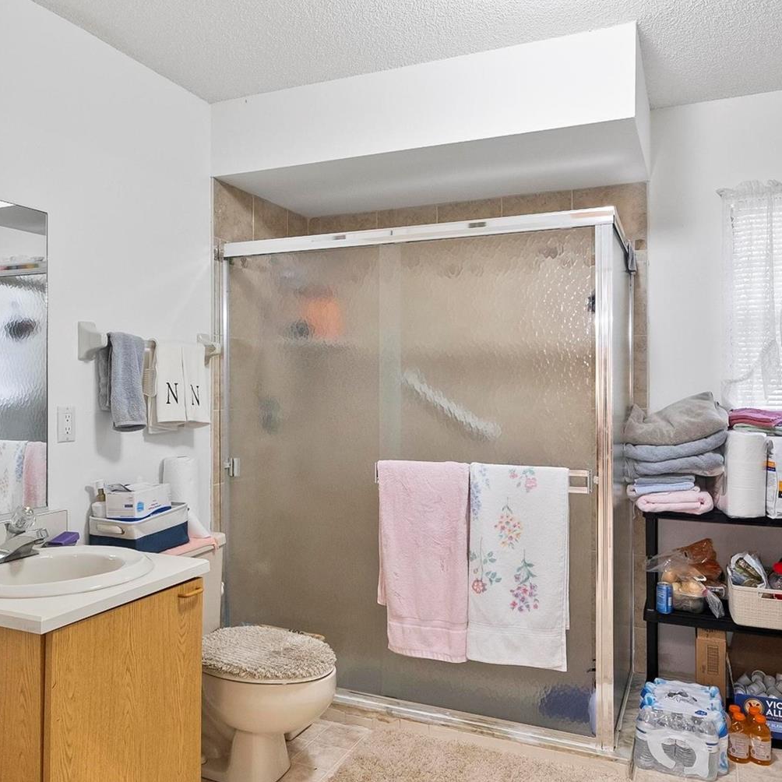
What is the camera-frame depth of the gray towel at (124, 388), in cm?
235.6
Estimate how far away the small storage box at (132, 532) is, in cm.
232.8
